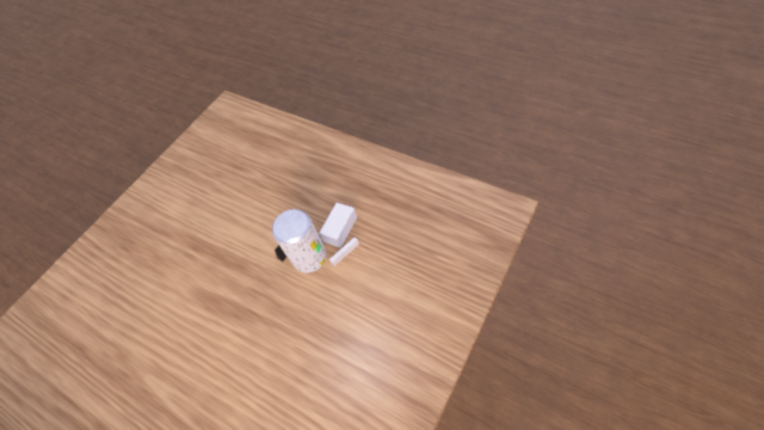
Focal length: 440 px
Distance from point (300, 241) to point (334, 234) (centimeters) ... 10
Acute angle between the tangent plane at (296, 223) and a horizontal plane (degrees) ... 0
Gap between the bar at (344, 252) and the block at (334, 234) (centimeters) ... 1
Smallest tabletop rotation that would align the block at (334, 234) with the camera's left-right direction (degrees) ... 66
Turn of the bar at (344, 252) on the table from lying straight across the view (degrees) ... 44
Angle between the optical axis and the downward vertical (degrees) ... 33
